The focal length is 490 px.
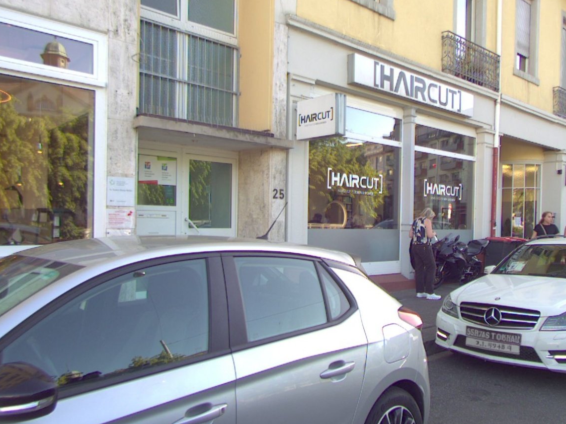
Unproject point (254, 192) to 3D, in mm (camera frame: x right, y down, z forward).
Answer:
(-458, -306, 8039)

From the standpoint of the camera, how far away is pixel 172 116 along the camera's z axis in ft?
24.9

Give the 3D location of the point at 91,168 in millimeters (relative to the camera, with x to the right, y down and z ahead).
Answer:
(-2384, -525, 6229)

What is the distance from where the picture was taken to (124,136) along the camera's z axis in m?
6.23

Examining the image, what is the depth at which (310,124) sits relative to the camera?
7796 mm

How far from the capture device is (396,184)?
33.6 feet

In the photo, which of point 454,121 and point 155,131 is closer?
point 155,131

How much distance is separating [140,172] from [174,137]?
2.29ft

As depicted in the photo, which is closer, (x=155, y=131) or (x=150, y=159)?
(x=155, y=131)

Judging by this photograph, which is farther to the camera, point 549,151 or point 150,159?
point 549,151

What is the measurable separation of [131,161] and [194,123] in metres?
1.24

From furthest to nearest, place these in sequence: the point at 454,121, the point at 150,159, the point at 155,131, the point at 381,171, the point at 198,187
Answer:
the point at 454,121 → the point at 381,171 → the point at 198,187 → the point at 150,159 → the point at 155,131

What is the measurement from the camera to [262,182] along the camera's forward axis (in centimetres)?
791

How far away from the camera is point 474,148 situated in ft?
39.8

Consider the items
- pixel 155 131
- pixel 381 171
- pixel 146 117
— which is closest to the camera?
pixel 146 117

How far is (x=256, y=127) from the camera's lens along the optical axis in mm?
7963

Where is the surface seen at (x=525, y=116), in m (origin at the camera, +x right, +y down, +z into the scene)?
(6.54, -2.47, 13.18)

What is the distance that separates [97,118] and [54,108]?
2524 millimetres

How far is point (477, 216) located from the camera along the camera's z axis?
39.4ft

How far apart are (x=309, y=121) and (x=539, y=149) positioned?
10544 mm

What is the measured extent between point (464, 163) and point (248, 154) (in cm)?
639

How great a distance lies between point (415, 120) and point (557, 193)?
771cm

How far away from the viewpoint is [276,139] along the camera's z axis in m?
7.54
